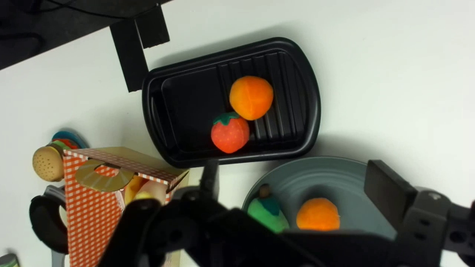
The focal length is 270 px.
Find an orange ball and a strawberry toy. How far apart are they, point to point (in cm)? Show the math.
Orange ball: pixel (251, 95), depth ≈ 32.9 cm
Strawberry toy: pixel (230, 130), depth ≈ 34.6 cm
Offset in the image plane ≈ 5.0 cm
Depth offset = 34.6 − 32.9 = 1.7 cm
Total distance = √(offset in the image plane² + depth offset²) = √(5.0² + 1.7²) = 5.3 cm
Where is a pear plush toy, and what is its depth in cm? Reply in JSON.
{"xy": [264, 210], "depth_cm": 35.8}
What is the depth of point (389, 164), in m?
0.343
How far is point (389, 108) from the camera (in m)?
0.324
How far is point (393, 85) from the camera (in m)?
0.316
